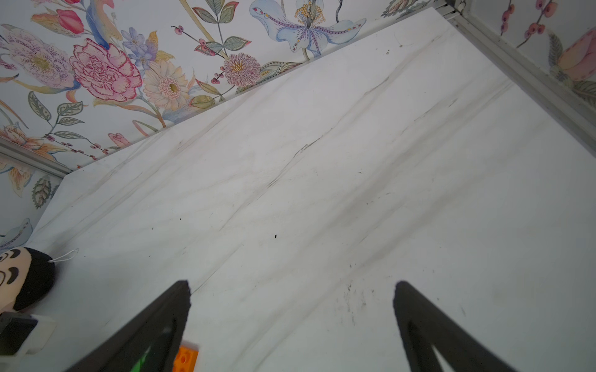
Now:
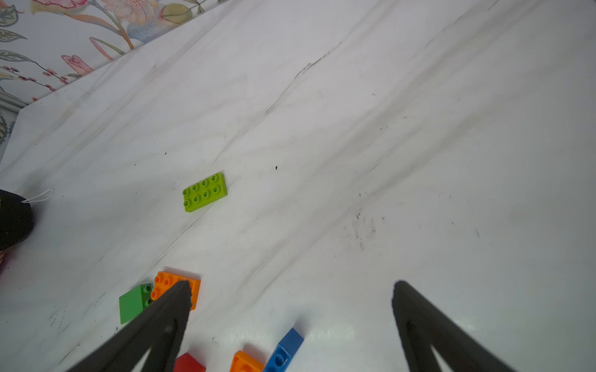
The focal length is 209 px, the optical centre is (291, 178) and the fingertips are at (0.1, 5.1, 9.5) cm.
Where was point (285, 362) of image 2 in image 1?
out of view
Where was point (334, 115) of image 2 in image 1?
[327, 190]
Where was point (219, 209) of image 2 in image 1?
[222, 275]
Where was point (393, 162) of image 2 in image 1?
[380, 235]
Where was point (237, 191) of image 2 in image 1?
[239, 258]
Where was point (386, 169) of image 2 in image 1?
[373, 241]
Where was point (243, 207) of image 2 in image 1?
[244, 274]
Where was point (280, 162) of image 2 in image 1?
[279, 231]
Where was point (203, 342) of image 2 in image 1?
out of view
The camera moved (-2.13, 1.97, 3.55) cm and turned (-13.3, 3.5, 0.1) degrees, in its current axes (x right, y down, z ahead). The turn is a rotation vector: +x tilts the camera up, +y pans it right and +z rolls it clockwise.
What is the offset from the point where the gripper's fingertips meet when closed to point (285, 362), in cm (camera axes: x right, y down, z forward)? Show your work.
In image 1: out of view, so can't triangulate
Estimated depth ≈ 17.5 cm
Right of the camera ≈ -0.5 cm
Down from the camera ≈ 14.4 cm
Offset = (right, down, depth) - fingertips = (-0.5, 14.4, 17.5) - (0.1, 5.1, 9.5) = (-0.6, 9.3, 8.0) cm
Between the fingers? no
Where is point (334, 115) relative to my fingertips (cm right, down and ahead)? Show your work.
In image 1: (327, 190)
Lens distortion: small, but non-square pixels can throw off triangulation
Estimated depth ≈ 26.6 cm
Right of the camera ≈ 5.6 cm
Down from the camera ≈ -7.5 cm
Offset = (right, down, depth) - fingertips = (5.6, -7.5, 26.6) - (0.1, 5.1, 9.5) = (5.5, -12.6, 17.1) cm
Between the fingers? no
